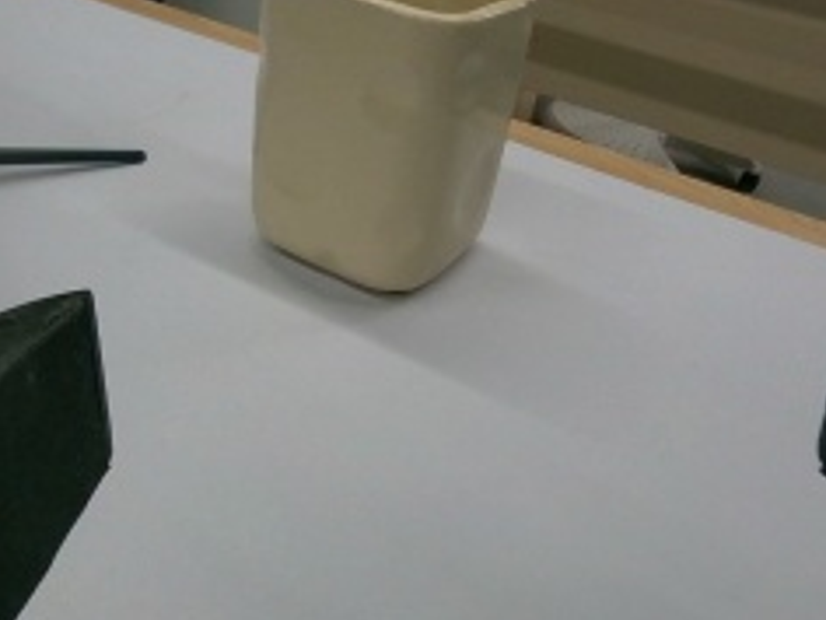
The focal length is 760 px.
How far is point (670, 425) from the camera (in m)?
0.250
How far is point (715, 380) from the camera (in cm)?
27.5
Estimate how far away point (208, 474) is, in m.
0.204
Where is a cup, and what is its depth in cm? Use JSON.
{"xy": [397, 33], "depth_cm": 23.3}
